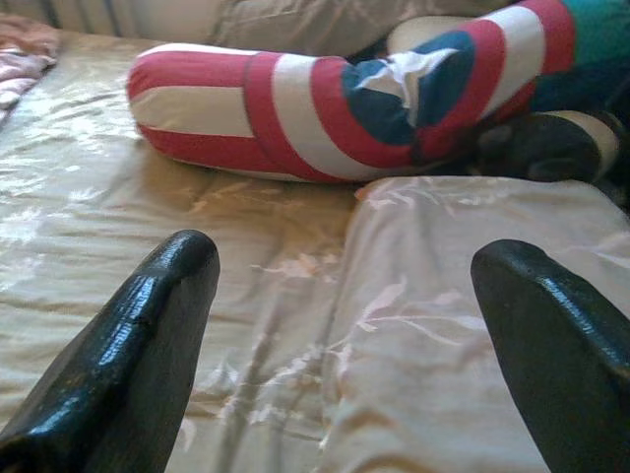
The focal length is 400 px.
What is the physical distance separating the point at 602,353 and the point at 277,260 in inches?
20.78

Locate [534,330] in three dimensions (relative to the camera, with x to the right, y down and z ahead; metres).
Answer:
(0.043, 0.018, 0.078)

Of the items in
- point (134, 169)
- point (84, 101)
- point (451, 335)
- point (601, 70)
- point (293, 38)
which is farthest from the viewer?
point (293, 38)

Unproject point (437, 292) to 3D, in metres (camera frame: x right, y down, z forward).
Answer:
(0.123, 0.057, 0.411)

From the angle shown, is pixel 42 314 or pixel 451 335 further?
pixel 42 314

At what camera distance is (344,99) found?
1.939 ft

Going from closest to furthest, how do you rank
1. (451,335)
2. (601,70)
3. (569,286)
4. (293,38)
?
(569,286) → (451,335) → (601,70) → (293,38)

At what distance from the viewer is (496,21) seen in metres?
0.62

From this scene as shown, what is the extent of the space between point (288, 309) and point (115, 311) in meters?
0.45

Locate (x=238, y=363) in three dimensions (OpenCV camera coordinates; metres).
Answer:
(-0.088, 0.140, 0.442)

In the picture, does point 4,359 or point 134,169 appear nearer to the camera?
point 4,359

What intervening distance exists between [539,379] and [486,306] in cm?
2.3

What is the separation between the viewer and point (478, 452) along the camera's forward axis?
280 mm

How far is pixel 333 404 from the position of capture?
37.0 centimetres

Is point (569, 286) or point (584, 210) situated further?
point (584, 210)

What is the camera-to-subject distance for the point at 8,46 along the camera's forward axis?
94.8 cm

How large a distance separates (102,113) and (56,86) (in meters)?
0.20

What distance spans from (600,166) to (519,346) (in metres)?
0.64

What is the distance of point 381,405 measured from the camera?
0.31m

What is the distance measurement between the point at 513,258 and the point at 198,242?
0.07 metres

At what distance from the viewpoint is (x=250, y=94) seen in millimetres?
605

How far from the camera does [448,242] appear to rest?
1.548ft

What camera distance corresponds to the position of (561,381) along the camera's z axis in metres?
0.07
